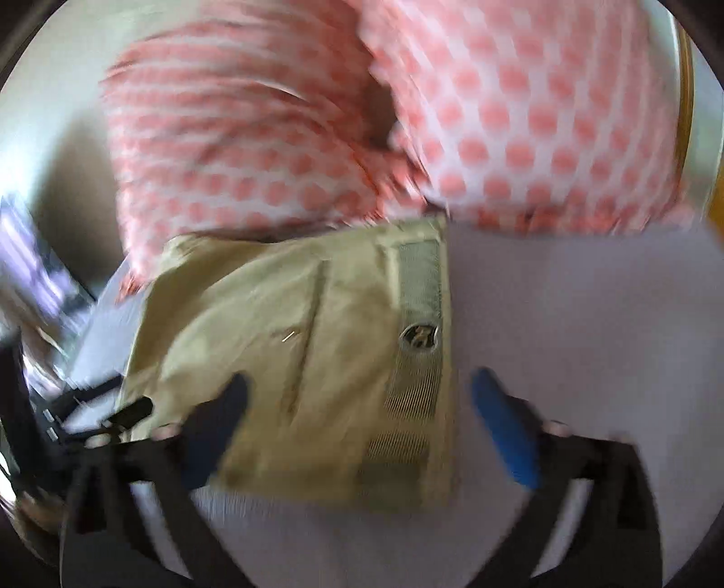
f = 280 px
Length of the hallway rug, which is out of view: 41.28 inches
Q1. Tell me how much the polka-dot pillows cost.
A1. I can't tell their price from the photo.

Q2. If I'm looking through this camera, how far away is the point at (294, 339)? [centimeters] Just the number.
A2. 19.2

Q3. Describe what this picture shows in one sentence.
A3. A folded olive-tan piece of fabric with a ribbed strip and a small round emblem lies on a grey-covered surface in front of two pink polka-dot pillows, with dark gripper fingers in the foreground.

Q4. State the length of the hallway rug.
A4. The hallway rug is 41.28 inches long.

